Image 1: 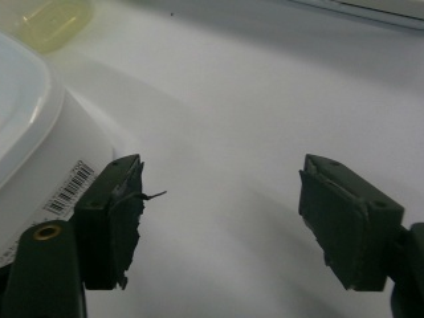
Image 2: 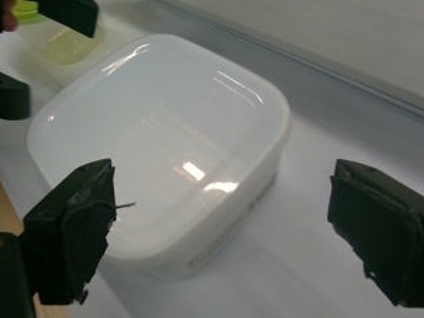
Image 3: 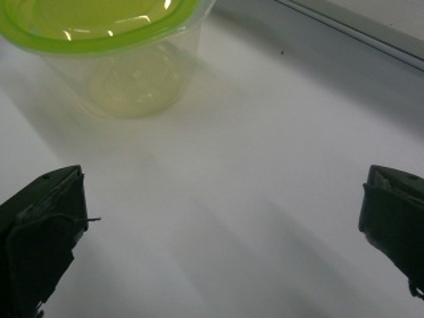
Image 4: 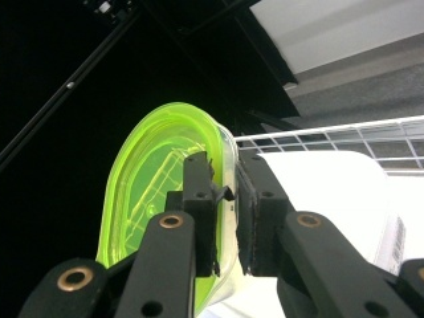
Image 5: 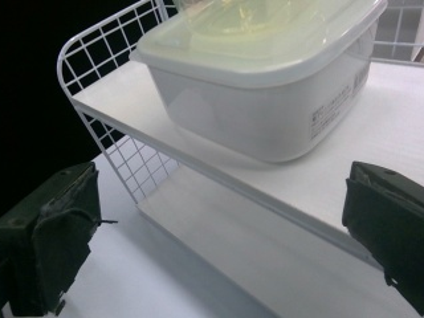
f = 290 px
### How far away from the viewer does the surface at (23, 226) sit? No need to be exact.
In this image, the depth of the surface at (23, 226) is roughly 59 mm.

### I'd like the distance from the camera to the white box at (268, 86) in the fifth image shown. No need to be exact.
The white box at (268, 86) in the fifth image shown is at a depth of 124 mm.

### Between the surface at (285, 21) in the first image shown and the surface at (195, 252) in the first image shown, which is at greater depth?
When the surface at (285, 21) in the first image shown and the surface at (195, 252) in the first image shown are compared by camera distance, the farther is the surface at (285, 21) in the first image shown.

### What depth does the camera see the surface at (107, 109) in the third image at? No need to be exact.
From the lens, the surface at (107, 109) in the third image is about 175 mm away.

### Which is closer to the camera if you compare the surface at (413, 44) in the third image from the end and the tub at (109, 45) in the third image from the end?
For the surface at (413, 44) in the third image from the end versus the tub at (109, 45) in the third image from the end, closer to the camera is the tub at (109, 45) in the third image from the end.

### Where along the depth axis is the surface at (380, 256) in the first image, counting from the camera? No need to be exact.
The camera is separated from the surface at (380, 256) in the first image by 72 mm.

